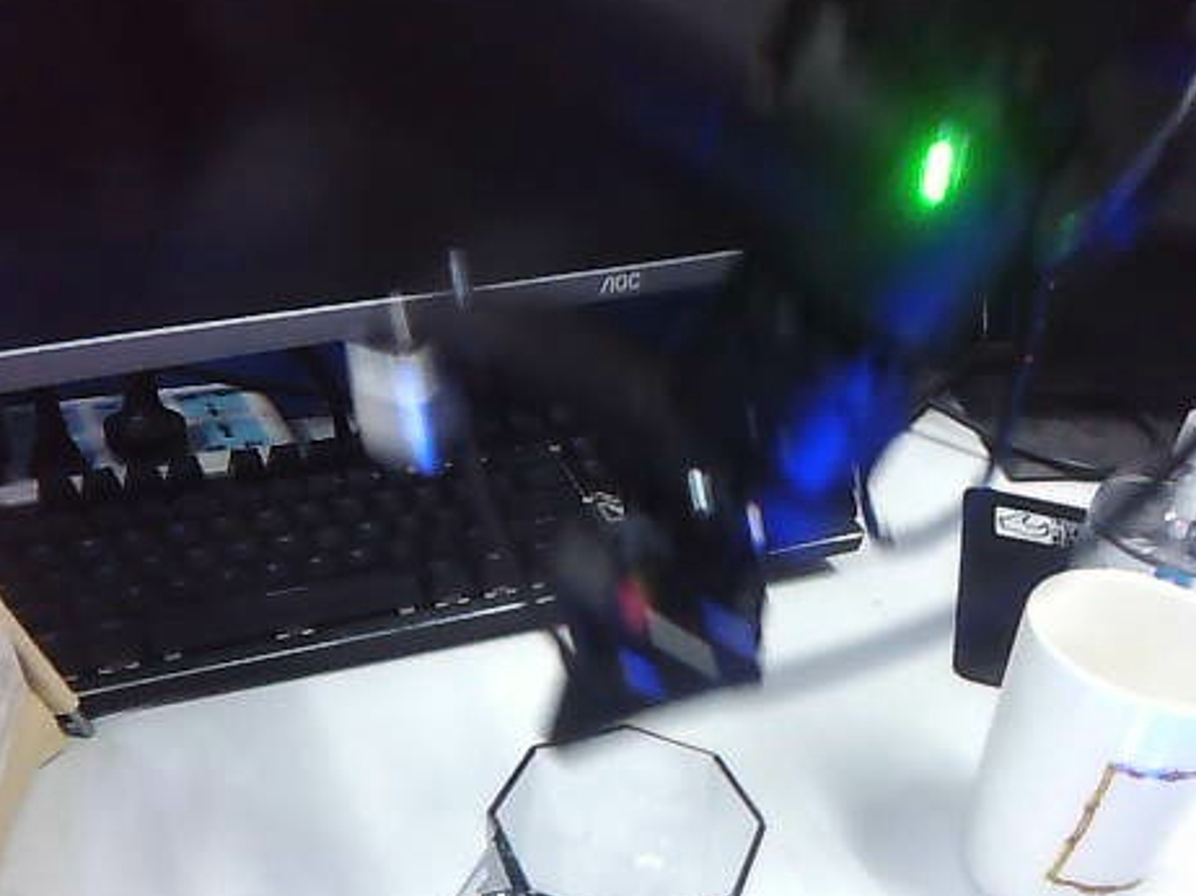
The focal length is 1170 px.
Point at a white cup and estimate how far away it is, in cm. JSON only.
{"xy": [1106, 749], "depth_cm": 40.1}
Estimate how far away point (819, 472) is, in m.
0.297
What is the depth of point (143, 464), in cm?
57.3
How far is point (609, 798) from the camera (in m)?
0.368
